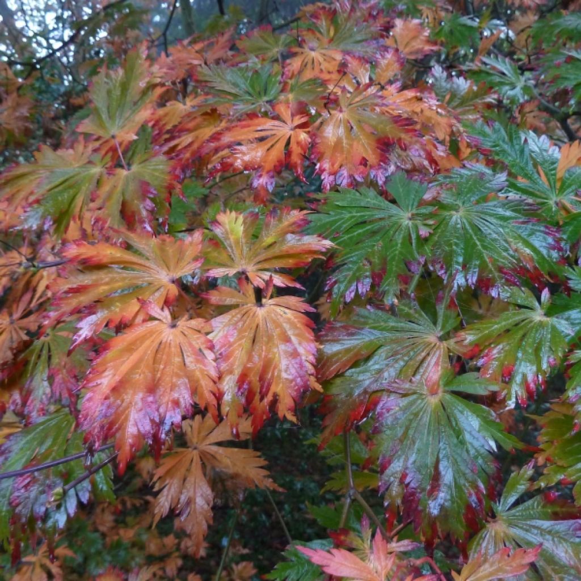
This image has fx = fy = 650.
- true distance pixel <120, 125> to the orange maple leaf at <149, 382> (mm): 263
- farthest of pixel <493, 339> and the orange maple leaf at <149, 382>: pixel <493, 339>
- depth of pixel <120, 125> (mm): 545
- pixel <259, 102> to pixel <429, 417> dist (mm): 278
- pixel <259, 102> distance from viewpoint (mm): 517
- pixel <429, 417> depth (from camera) (mm): 416
